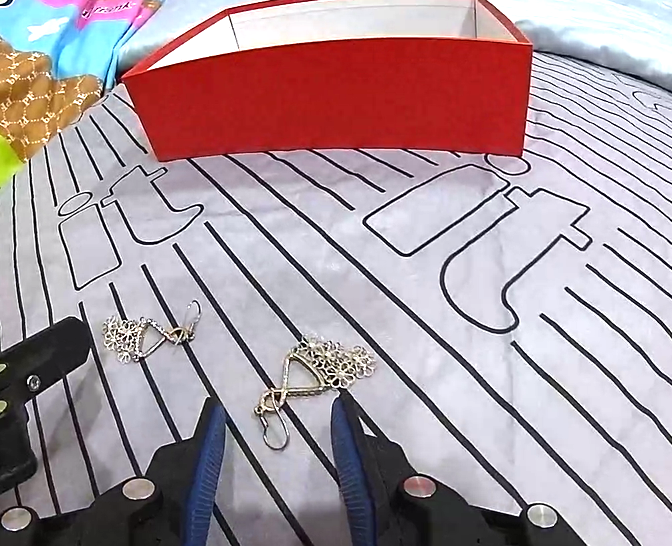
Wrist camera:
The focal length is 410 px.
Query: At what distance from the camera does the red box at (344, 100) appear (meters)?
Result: around 0.205 m
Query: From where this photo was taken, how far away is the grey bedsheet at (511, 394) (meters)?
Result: around 0.124 m
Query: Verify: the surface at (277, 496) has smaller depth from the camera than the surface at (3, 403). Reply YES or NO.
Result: NO
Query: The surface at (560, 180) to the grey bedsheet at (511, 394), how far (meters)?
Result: around 0.128 m
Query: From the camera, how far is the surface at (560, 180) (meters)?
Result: around 0.193 m
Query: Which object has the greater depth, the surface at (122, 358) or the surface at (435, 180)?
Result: the surface at (435, 180)
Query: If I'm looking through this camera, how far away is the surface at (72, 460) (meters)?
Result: around 0.120 m
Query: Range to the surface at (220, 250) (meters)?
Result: around 0.185 m
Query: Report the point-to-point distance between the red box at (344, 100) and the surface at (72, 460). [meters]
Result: around 0.208 m
